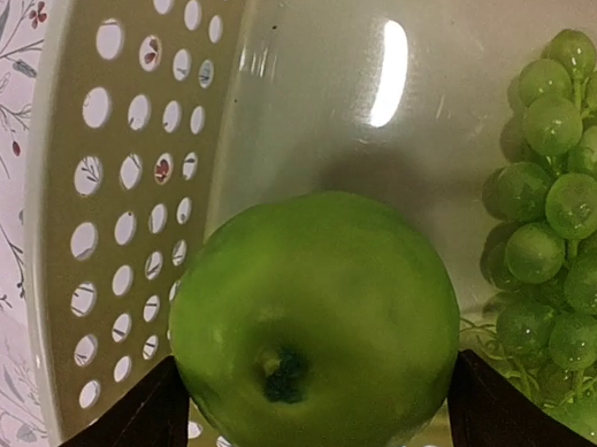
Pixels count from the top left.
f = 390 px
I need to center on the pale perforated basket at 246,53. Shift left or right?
Left

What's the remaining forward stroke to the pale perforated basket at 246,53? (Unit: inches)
About 3.3 in

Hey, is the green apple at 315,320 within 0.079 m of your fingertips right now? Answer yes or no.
Yes

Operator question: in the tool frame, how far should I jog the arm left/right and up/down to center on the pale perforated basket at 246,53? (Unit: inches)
1.0 in left, then 2.7 in up

